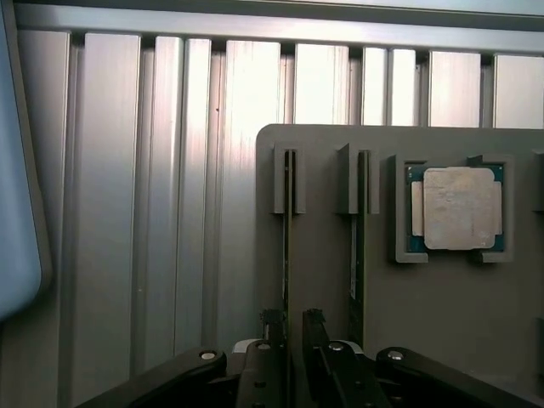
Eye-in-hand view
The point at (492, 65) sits 8 in from the camera.
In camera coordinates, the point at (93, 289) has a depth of 7 in.
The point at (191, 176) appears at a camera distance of 7 in.
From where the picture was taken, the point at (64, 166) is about 7 in away.
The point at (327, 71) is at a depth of 8 in.
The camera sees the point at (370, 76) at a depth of 8 in.
